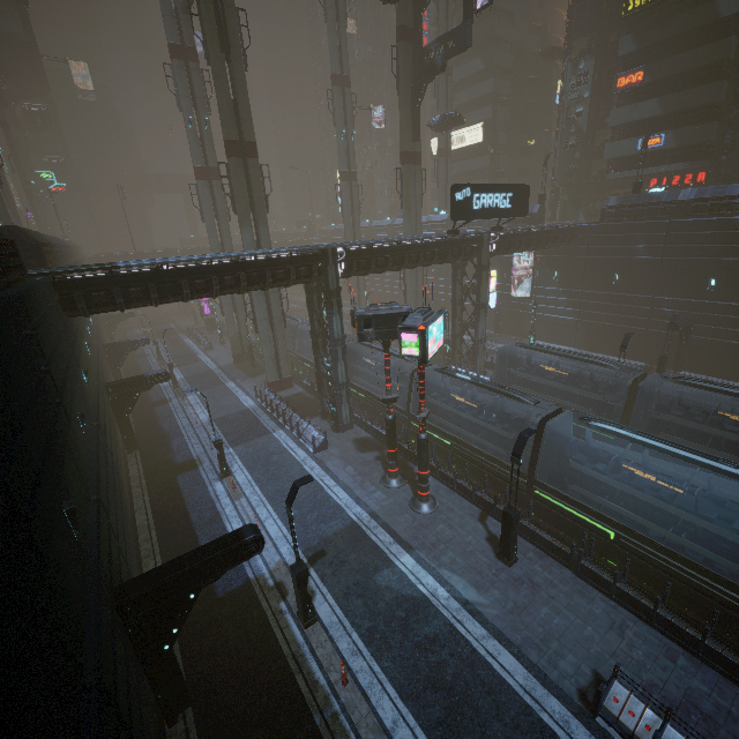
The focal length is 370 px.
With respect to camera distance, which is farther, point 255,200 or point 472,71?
point 472,71

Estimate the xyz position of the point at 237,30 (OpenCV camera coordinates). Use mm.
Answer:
(-8621, -22098, 24094)

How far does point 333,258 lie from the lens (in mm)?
21438

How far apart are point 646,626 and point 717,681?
73.2 inches

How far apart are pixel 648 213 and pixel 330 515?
34.3 meters

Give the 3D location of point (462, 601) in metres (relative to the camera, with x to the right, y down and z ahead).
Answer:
(3.37, 8.39, 13.40)

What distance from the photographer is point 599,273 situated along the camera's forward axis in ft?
113

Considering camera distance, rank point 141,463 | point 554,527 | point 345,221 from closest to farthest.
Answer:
point 554,527 → point 141,463 → point 345,221

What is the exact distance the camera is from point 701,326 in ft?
95.7

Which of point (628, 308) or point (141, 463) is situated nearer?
point (141, 463)

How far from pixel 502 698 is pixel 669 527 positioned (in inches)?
360

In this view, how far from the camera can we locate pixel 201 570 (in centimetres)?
983

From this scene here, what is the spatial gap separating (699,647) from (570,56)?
54.1m

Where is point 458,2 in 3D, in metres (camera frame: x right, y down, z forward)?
(12.31, -50.45, 50.84)

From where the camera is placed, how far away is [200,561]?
970 cm

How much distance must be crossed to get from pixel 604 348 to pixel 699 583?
2806cm

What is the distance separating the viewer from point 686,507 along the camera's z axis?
42.0 ft

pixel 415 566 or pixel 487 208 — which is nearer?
pixel 415 566

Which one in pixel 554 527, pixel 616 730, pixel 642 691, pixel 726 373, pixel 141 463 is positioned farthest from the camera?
pixel 726 373

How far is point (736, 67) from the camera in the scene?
107 ft

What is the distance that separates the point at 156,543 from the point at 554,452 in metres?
18.6

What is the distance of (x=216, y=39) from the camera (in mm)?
23594

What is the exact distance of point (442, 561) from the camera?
15016mm
